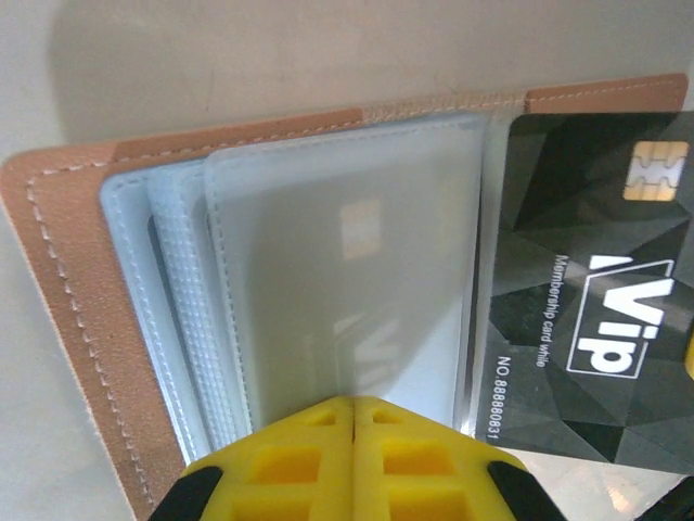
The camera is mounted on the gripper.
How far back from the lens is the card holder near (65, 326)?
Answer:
~65 mm.
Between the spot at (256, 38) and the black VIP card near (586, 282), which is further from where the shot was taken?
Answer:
The black VIP card near (586, 282).
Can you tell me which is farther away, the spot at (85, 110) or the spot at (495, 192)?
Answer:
The spot at (495, 192).
